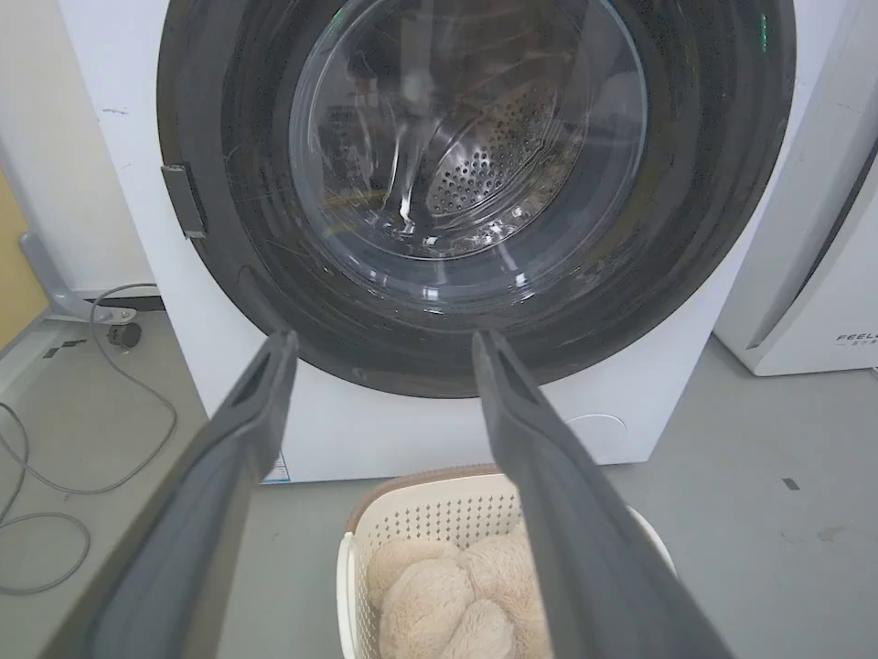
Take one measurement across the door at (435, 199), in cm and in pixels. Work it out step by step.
True size ≈ 47.7 cm
Edge pixels: (193, 199), (758, 199)
Size in pixels = 758 - 193 = 565 px
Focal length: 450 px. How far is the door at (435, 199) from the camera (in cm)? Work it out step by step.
Depth = focal length · true size / size in pixels = 450 · 47.7 / 565 = 38.0 cm
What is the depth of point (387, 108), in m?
0.400
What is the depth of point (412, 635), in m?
0.419
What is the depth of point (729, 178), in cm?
36.3
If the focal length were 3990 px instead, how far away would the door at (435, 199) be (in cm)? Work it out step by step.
Depth = focal length · true size / size in pixels = 3990 · 47.7 / 565 = 336.9 cm
